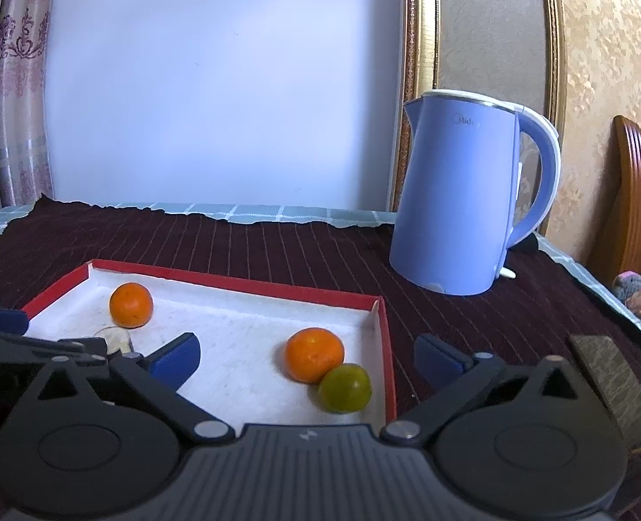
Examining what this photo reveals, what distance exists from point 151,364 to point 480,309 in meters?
0.343

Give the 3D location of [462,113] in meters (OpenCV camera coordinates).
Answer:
(0.156, -0.157, 0.304)

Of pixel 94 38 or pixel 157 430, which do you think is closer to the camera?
pixel 157 430

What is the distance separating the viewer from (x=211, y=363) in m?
0.240

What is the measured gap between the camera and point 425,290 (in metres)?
0.377

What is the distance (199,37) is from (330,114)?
425 millimetres

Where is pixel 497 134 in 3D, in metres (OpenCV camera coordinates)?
(0.197, -0.138, 0.305)

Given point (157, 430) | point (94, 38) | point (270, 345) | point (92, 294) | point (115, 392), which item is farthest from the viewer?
point (94, 38)

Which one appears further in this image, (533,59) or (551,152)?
(533,59)

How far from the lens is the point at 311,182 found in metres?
0.836

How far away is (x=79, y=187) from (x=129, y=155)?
0.276m

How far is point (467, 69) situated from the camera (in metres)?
0.581

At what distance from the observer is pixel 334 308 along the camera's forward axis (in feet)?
0.958

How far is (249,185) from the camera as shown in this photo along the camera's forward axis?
2.809 feet

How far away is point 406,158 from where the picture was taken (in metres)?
0.672

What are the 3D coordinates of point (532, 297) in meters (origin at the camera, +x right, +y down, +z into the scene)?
(0.277, 0.049, 0.359)

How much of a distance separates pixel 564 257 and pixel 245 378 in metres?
0.600

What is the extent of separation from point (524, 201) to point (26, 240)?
1.071 meters

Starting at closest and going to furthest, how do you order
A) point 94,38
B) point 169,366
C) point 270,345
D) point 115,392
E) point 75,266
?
point 115,392 < point 169,366 < point 270,345 < point 75,266 < point 94,38

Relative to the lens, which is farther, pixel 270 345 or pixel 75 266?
pixel 75 266

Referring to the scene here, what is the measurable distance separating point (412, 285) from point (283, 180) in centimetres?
55.8

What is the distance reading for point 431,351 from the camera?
11.1cm

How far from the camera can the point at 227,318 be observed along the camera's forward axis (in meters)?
0.293
